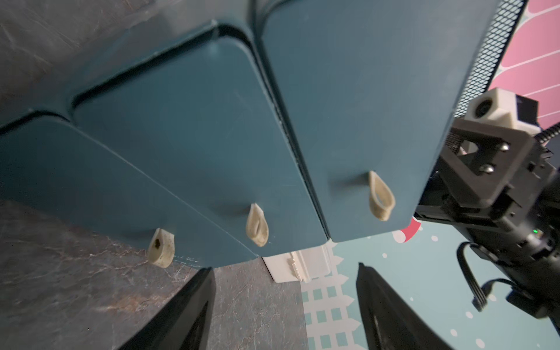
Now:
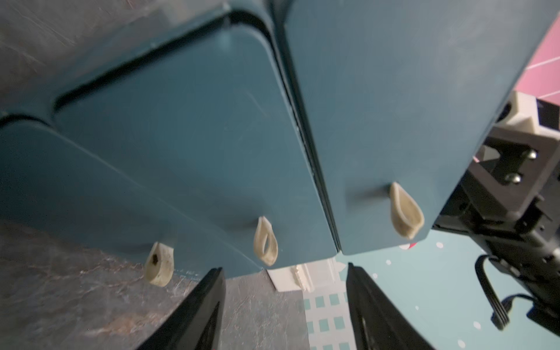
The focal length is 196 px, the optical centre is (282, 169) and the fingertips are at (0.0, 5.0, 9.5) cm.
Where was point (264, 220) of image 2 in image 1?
[256, 206]
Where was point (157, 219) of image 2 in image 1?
[159, 206]
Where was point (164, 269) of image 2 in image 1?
[165, 252]
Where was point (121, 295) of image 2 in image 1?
[126, 277]
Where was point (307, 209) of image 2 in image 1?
[294, 196]
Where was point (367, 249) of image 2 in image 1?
[354, 236]
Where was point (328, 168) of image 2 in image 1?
[310, 158]
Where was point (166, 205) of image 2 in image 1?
[166, 191]
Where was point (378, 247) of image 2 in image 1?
[364, 234]
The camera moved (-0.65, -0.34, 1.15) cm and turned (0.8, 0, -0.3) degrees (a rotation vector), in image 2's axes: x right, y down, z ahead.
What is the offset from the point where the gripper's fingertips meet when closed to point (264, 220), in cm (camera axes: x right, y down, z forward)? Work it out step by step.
Match in image 1: (256, 206)
Lens distortion: small
With the camera's turn undone = (256, 206) rotated by (-0.8, 0, 0.3) degrees = (256, 209)
Disparity in y = 209 - 220 = -11 px
Pixels from centre = 209 - 169 = 40 px
Depth = (focal length * move down - pixels from centre * move ahead) / disparity = (196 * (-0.34) - 40 * 1.15) / (-11) = (-66.64 - 46) / (-11) = -112.64 / (-11) = 10.2 cm
Right of the camera: about -0.9 cm
Down from the camera: about 2.5 cm
From the fingertips = (right, down, depth) - fingertips = (-0.9, 2.5, 10.2) - (0.0, 5.0, 9.5) = (-0.9, -2.5, 0.7) cm
Is that point where the fingertips would close? no
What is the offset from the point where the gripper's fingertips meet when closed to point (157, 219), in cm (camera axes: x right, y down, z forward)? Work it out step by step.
Match in image 1: (159, 206)
Lens distortion: small, but non-square pixels can throw off triangulation
Depth: about 10.4 cm
Right of the camera: about -6.7 cm
Down from the camera: about 2.5 cm
From the fingertips = (right, down, depth) - fingertips = (-6.7, 2.5, 10.4) - (0.0, 5.0, 9.5) = (-6.7, -2.5, 0.9) cm
Is that point where the fingertips would close? no
